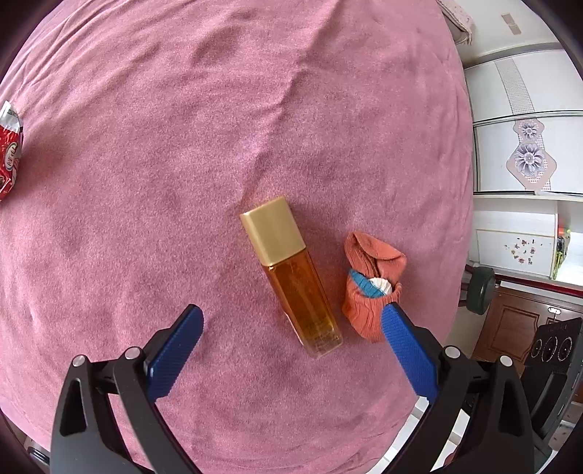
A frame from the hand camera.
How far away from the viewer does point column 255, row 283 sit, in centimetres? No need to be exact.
~15 cm
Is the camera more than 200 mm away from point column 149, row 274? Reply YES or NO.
NO
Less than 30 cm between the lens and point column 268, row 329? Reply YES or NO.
YES
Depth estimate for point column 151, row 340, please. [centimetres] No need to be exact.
~8 cm
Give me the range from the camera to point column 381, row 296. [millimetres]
~147 mm
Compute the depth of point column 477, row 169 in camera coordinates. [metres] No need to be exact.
~1.03 m
